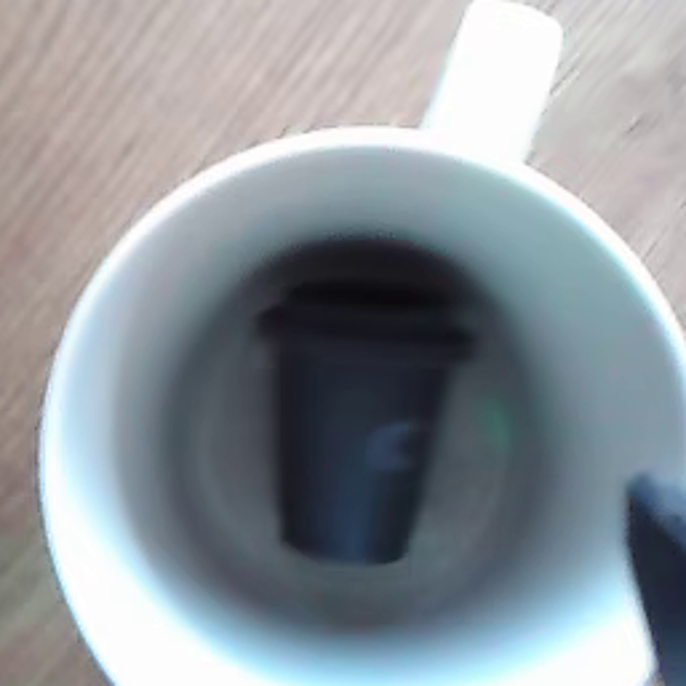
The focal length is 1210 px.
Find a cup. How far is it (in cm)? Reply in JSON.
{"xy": [161, 671], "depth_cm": 15.0}
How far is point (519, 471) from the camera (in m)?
0.218
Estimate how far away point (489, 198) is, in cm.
16.3
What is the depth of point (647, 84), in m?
0.234
